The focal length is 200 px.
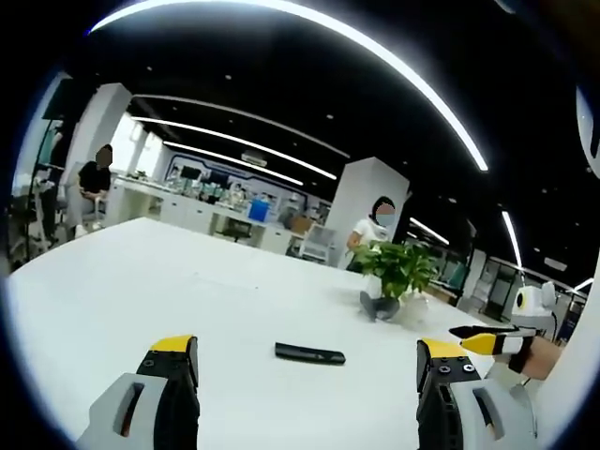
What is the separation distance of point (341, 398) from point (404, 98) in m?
2.37

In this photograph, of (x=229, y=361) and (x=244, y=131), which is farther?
(x=244, y=131)

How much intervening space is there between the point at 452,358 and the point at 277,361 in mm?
323

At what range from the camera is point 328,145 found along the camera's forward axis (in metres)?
3.44

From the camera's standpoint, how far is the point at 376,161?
307.0 centimetres

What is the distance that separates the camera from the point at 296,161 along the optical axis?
462.9cm

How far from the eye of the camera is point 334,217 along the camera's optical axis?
12.536ft

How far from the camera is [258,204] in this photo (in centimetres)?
313.3

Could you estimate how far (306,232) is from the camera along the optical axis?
314.9 cm

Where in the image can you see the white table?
(141, 291)

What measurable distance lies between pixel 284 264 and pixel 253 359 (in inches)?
28.74

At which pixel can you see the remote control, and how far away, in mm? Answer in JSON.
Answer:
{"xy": [309, 353], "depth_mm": 347}

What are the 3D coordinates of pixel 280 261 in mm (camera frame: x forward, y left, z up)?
(1059, 158, -106)

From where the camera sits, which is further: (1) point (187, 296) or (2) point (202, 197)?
(2) point (202, 197)

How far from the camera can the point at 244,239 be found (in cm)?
366.2

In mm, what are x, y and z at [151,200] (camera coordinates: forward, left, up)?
(2228, 2389, 623)

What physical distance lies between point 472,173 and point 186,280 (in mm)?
3316

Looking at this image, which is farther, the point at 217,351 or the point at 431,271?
the point at 431,271

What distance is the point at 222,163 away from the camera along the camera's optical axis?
470.5cm
